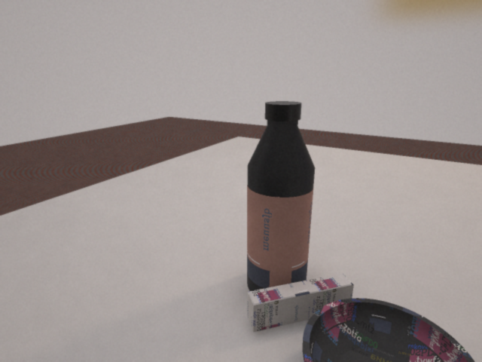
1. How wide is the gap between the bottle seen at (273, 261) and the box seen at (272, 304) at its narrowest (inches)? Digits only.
0.3
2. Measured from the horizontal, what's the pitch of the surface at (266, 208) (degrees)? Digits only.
90
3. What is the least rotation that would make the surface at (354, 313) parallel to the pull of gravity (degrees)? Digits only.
22
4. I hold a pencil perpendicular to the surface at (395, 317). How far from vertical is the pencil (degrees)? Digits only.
72
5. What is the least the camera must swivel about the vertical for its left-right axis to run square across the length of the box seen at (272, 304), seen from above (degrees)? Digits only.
74
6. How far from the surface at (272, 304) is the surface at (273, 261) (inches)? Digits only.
1.4
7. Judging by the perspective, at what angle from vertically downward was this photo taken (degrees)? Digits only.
70
